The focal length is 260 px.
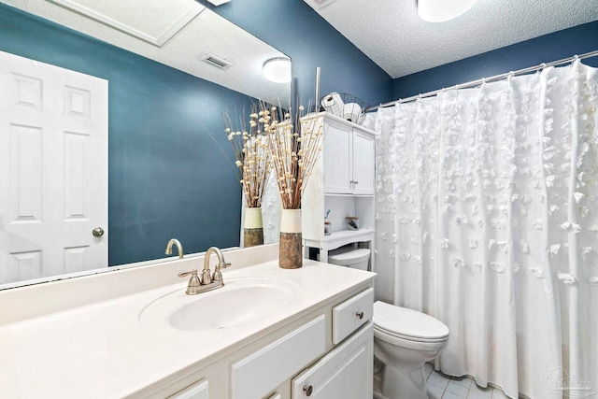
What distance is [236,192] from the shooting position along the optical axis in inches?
51.8

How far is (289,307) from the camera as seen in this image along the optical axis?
0.84m

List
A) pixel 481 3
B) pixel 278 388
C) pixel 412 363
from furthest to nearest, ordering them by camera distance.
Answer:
pixel 481 3, pixel 412 363, pixel 278 388

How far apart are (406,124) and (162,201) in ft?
5.70

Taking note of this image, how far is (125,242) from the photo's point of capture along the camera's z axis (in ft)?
3.17

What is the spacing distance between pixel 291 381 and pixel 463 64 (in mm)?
2948

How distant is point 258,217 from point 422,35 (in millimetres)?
2013

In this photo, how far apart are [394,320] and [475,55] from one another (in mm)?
2450

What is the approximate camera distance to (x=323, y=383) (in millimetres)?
915

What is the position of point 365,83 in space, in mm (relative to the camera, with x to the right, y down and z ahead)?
(625, -1084, 2453)

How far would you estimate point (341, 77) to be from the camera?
2139 millimetres

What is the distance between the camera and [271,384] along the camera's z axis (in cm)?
73

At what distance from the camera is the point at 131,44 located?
990 millimetres

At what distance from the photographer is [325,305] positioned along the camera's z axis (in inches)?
37.2

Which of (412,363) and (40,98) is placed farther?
(412,363)

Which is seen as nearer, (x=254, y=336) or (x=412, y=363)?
(x=254, y=336)

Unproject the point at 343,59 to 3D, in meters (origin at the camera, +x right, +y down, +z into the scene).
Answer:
(0.37, -1.15, 2.16)

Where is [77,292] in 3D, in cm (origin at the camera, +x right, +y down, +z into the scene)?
(-71, 29, 83)

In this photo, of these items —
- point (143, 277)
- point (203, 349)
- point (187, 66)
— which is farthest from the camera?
point (187, 66)

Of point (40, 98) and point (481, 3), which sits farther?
point (481, 3)

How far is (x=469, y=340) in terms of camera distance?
5.71 ft

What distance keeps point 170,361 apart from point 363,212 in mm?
1789

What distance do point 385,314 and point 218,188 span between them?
128 centimetres
